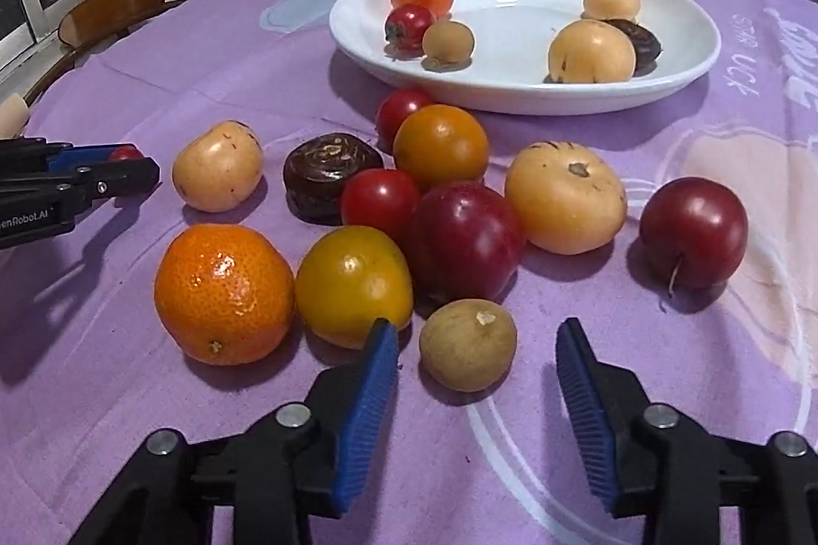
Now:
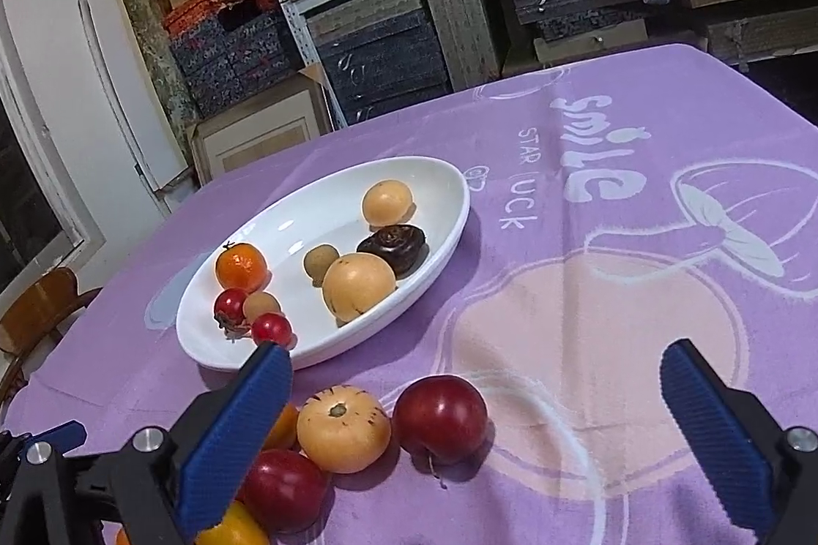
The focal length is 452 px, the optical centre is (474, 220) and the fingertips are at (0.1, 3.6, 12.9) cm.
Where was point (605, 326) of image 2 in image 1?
out of view
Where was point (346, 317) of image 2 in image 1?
[574, 79]
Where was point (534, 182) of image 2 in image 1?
[754, 63]
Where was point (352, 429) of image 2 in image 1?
[605, 197]
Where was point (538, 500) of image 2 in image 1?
[761, 361]
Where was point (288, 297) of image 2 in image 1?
[474, 42]
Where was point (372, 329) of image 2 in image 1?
[596, 106]
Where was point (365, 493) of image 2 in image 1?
[560, 284]
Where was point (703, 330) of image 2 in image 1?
out of view
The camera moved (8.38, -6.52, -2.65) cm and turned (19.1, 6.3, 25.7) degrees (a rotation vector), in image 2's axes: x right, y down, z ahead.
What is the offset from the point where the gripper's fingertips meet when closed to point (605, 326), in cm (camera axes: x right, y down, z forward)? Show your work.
In image 1: out of view, so can't triangulate
Depth by eye ≈ 22.1 cm
Right of the camera ≈ 6.7 cm
Down from the camera ≈ 5.5 cm
Offset = (right, down, depth) − fingertips = (6.7, 5.5, 22.1) − (0.1, 3.6, 12.9) = (6.6, 1.9, 9.2) cm
If I closed now, would that point be between the fingertips? no
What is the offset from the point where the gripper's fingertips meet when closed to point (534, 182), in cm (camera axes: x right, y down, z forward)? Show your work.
In image 1: (754, 63)
Lens distortion: too large to triangulate
Depth by eye ≈ 37.0 cm
Right of the camera = (x − centre x) × depth / focal length = (534 − 474) × 37.0 / 452 = 4.9 cm
Down from the camera = (y − centre y) × depth / focal length = (182 − 220) × 37.0 / 452 = -3.1 cm
Offset = (right, down, depth) − fingertips = (4.9, -3.1, 37.0) − (0.1, 3.6, 12.9) = (4.8, -6.7, 24.1) cm
If I closed now, would that point be between the fingertips? no
